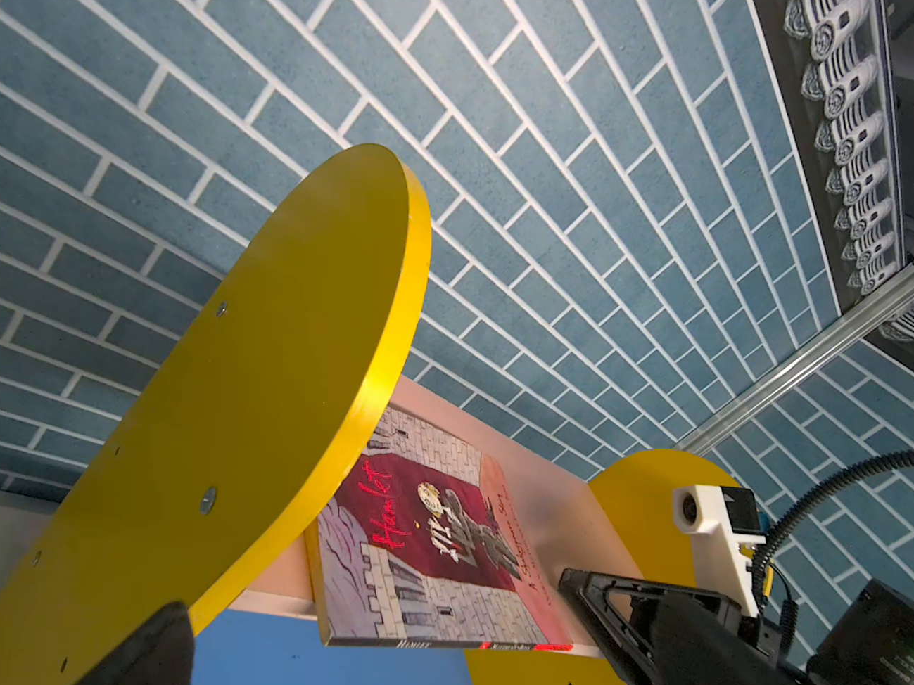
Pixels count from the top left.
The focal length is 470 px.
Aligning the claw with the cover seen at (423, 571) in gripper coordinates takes 0.001 metres left and 0.112 metres down.
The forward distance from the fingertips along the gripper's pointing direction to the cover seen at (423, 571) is 0.095 metres.
